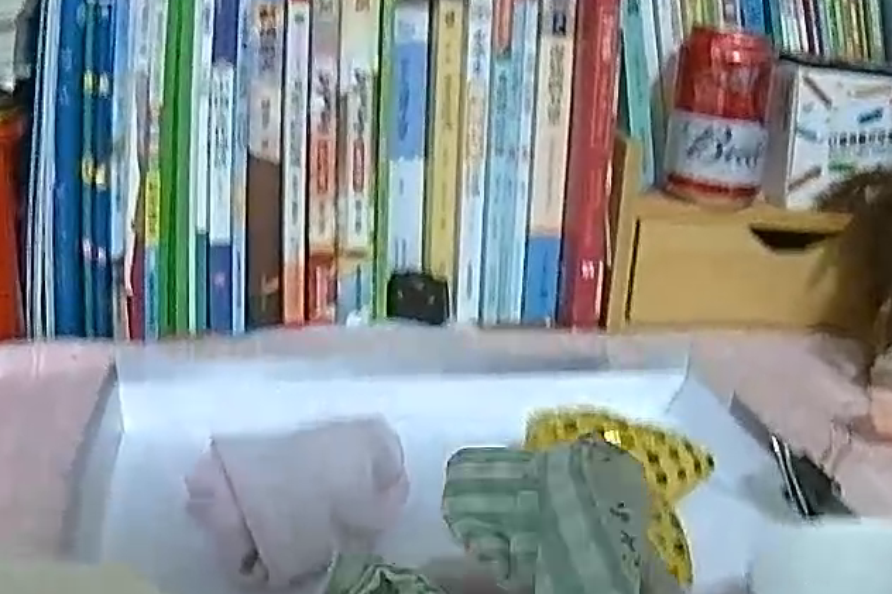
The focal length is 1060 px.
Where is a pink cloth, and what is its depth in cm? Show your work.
Location: (278, 502)
Endpoints: (197, 520), (406, 490)
Apparent size = sqrt((406 - 197)^2 + (520 - 490)^2) = 211 px
Actual size ≈ 7.9 cm
Depth = focal length * actual size / apparent size = 1060 * 7.9 / 211 = 39.7 cm
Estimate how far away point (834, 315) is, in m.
0.709
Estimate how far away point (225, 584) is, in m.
0.380
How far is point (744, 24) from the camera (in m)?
0.689
